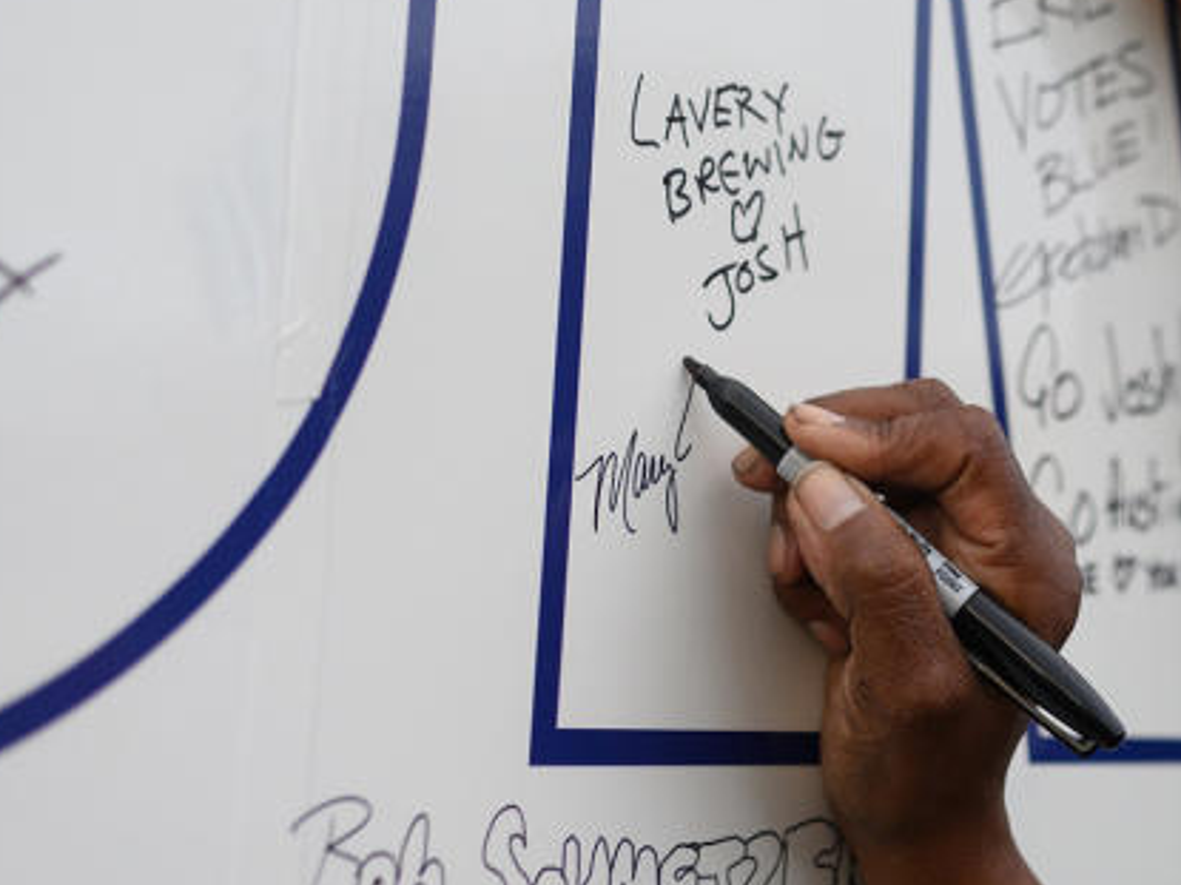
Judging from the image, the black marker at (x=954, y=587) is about 12.7 cm long.
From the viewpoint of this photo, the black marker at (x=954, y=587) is 66.0 cm away.
